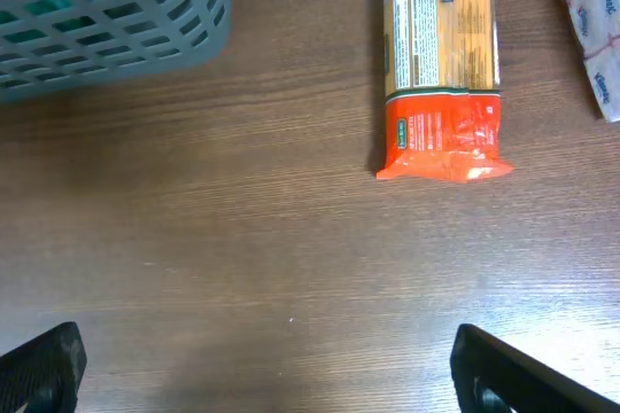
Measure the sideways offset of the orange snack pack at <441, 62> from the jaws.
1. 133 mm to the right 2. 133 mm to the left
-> 1. 133 mm to the right
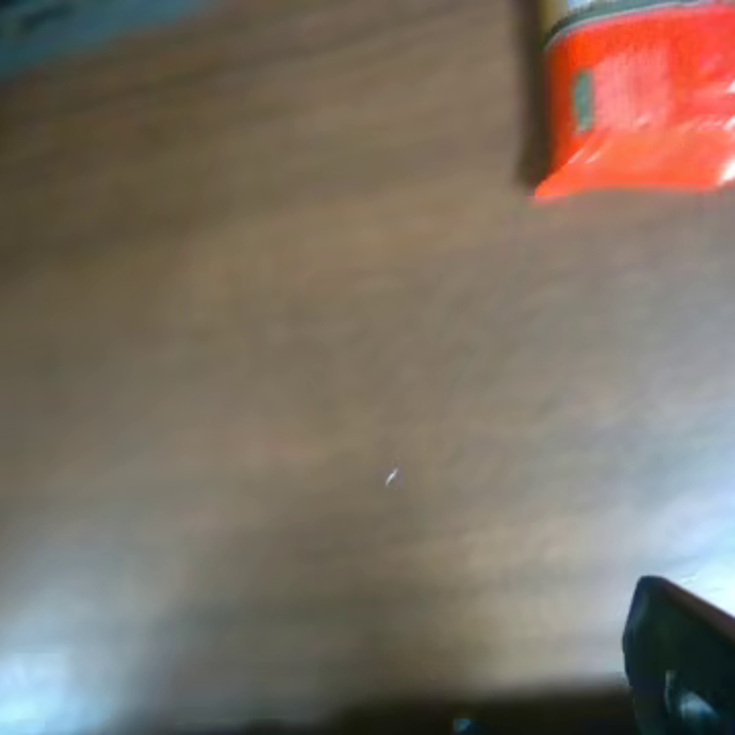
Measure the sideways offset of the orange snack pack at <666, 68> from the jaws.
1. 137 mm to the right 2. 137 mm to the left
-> 1. 137 mm to the right
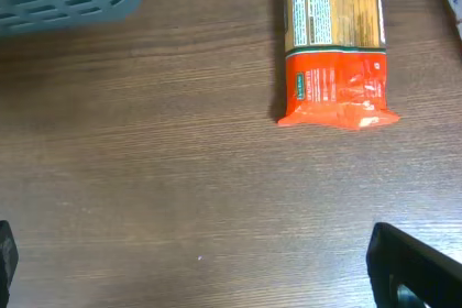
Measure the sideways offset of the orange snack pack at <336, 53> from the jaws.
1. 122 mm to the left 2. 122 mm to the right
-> 2. 122 mm to the right
